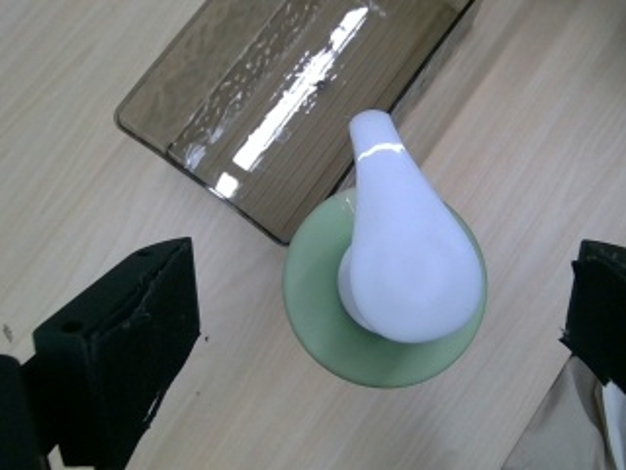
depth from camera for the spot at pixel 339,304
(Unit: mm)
160
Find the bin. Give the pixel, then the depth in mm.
263,96, 369 millimeters
